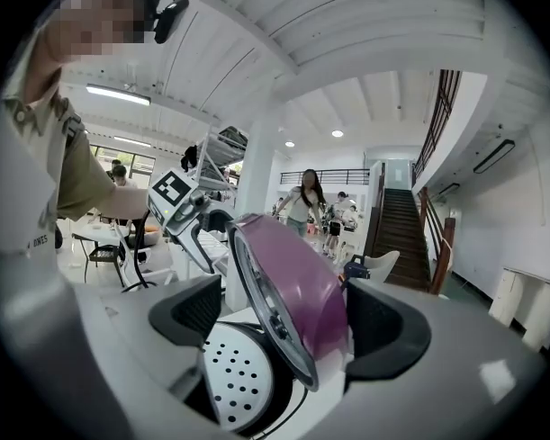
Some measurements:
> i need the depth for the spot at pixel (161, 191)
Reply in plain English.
Approximately 0.6 ft.
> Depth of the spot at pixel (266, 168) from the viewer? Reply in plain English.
4.6 ft.
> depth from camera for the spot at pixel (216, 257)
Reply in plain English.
Maybe 4.9 ft.
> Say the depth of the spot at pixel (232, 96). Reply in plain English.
It's roughly 5.3 ft from the lens.
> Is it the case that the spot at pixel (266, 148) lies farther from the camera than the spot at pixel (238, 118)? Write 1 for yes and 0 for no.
0
